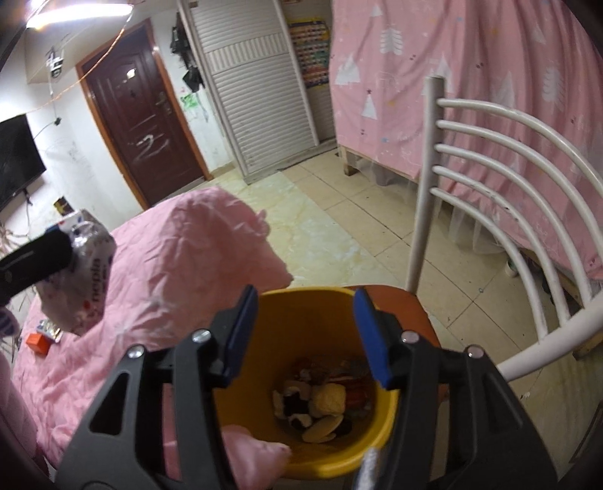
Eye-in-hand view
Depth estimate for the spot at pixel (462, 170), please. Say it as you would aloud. eighty centimetres
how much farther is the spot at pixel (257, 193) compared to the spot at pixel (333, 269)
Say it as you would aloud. seventy-two centimetres
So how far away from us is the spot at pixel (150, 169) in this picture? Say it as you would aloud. two hundred one centimetres
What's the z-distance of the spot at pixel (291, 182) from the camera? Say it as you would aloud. one hundred eighty-four centimetres
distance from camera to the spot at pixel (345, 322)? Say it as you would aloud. thirty-one centimetres
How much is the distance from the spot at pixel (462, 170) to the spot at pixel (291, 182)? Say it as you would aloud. one hundred thirty-one centimetres
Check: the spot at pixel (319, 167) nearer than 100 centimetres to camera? no
